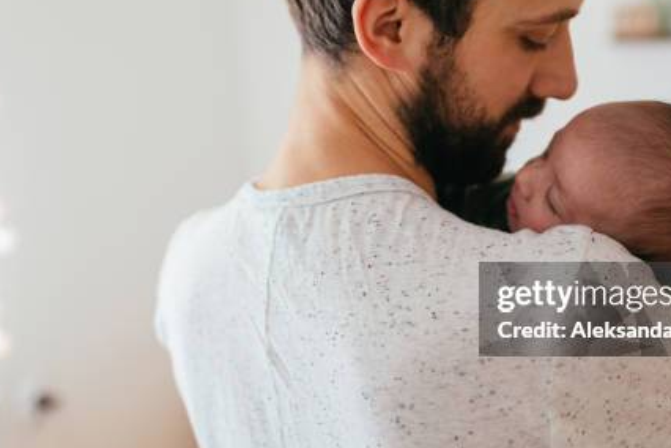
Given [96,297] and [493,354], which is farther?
[96,297]

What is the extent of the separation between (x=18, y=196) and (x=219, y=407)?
4.22 feet

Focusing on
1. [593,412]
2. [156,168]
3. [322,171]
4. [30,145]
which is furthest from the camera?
[156,168]

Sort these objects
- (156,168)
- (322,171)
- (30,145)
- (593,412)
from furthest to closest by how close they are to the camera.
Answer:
(156,168), (30,145), (322,171), (593,412)

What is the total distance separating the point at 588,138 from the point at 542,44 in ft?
0.33

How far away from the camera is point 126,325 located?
2.24 m

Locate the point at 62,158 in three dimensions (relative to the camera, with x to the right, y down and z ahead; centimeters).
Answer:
(-63, -15, 199)

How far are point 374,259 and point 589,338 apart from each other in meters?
0.16

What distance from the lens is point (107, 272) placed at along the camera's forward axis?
2.15 meters

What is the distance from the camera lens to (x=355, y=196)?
66 cm

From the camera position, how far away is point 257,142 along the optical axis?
8.87ft

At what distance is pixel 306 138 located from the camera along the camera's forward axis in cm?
73

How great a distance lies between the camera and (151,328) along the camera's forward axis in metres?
2.34

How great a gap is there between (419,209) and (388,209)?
0.02m

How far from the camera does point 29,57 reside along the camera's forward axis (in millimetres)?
1878

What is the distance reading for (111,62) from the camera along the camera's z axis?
2108 millimetres

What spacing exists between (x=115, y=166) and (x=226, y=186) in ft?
1.66

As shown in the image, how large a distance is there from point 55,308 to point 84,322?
0.36 ft

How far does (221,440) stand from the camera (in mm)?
782

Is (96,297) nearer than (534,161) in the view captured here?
No

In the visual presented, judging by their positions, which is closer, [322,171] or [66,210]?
[322,171]

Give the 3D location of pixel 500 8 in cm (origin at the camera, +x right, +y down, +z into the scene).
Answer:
(13, -17, 67)

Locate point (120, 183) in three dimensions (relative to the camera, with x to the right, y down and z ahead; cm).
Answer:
(-54, -10, 218)
